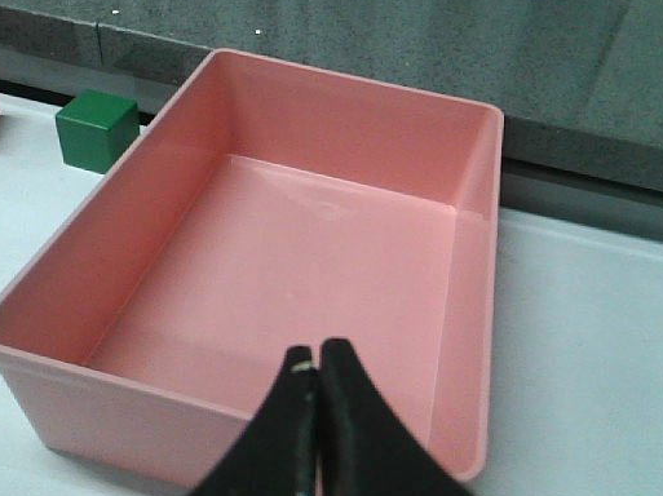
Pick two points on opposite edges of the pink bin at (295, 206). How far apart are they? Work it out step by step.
True span ≈ 25.1 cm
Edges: (33, 259), (493, 282)
Span in the image = √((493 − 33)² + (282 − 259)²) = 461 px
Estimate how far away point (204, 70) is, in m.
0.502
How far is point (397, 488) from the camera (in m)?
0.070
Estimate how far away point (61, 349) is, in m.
0.370
